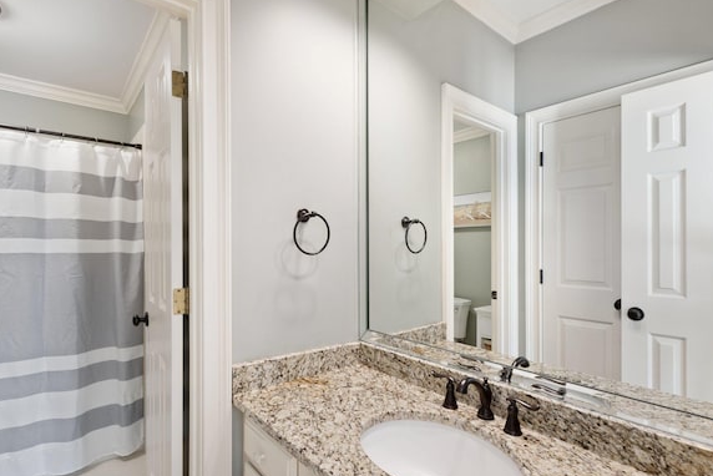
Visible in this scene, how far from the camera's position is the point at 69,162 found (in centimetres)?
219

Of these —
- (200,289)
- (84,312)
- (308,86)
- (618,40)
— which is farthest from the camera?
(84,312)

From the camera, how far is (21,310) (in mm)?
2036

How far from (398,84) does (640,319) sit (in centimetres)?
119

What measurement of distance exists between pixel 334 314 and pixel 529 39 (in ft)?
3.59

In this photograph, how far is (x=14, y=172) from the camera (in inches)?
80.0

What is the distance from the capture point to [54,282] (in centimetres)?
213

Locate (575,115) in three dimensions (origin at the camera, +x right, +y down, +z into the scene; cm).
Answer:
(54, -30, 93)

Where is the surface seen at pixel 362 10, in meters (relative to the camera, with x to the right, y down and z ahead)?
(0.02, -0.94, 1.55)

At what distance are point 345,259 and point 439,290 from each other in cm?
39

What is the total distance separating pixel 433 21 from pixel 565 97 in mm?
714

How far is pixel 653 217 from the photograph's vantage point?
783mm

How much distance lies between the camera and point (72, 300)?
2189 millimetres

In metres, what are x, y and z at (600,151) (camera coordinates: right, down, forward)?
(0.57, -0.20, 0.87)

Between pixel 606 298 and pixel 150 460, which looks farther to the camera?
pixel 150 460

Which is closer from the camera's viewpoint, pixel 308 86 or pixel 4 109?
pixel 308 86

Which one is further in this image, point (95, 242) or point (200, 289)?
point (95, 242)

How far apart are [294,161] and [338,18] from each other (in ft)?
2.06

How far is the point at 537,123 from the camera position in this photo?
993 mm

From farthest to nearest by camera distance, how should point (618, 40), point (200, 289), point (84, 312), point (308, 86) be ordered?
point (84, 312) > point (308, 86) > point (200, 289) > point (618, 40)

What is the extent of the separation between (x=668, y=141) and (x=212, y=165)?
1.16 meters

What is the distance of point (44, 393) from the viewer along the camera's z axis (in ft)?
6.83

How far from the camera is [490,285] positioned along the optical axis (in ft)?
3.60
